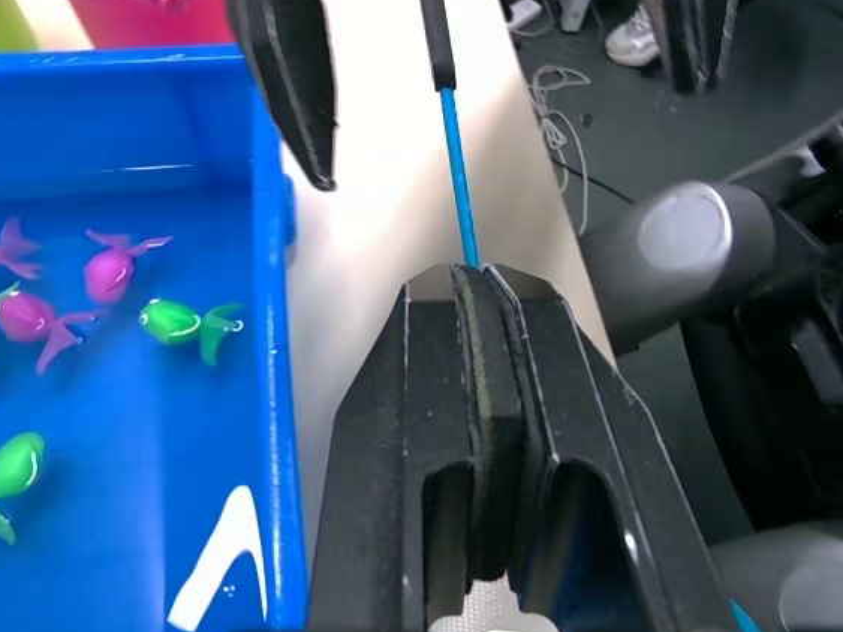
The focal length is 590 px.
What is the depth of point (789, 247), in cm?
40.0
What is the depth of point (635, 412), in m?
0.063
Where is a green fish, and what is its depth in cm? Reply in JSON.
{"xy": [9, 471], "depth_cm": 19.6}
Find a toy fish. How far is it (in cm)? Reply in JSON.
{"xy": [26, 318], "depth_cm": 21.7}
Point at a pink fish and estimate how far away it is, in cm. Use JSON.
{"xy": [110, 271], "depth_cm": 23.0}
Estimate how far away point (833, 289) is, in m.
0.324
